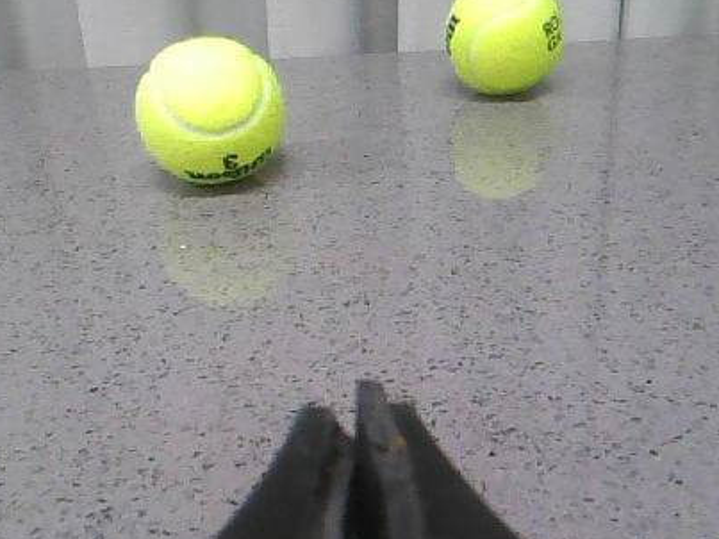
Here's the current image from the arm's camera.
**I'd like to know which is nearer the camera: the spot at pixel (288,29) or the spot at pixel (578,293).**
the spot at pixel (578,293)

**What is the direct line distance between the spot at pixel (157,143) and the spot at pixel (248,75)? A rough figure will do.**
53 millimeters

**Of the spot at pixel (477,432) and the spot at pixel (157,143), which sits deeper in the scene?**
the spot at pixel (157,143)

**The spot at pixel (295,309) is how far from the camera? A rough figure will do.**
314 millimeters

